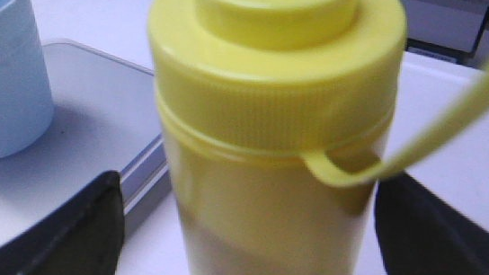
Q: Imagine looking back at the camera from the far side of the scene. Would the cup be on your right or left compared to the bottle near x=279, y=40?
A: right
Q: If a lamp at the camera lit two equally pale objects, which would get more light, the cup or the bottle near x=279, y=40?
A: the bottle
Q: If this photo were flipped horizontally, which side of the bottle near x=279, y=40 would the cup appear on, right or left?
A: right
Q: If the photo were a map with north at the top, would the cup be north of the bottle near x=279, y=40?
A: no
